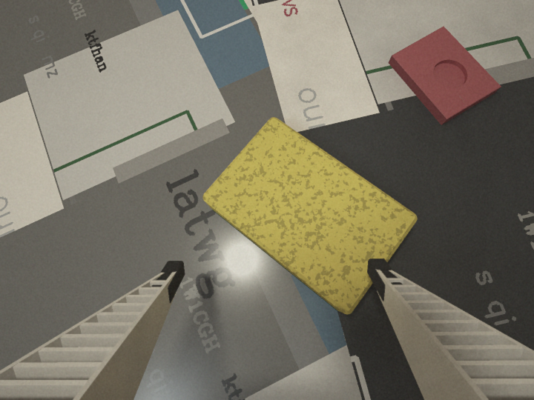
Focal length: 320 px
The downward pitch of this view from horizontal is 74 deg.
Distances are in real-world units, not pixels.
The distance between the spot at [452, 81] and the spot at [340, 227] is 0.142 m.
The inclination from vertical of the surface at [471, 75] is 88 deg.
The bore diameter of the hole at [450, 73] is 0.023 m.
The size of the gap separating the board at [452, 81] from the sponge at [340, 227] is 0.076 m.
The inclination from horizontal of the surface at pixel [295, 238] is 0 deg.
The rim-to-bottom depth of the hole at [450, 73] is 0.004 m.
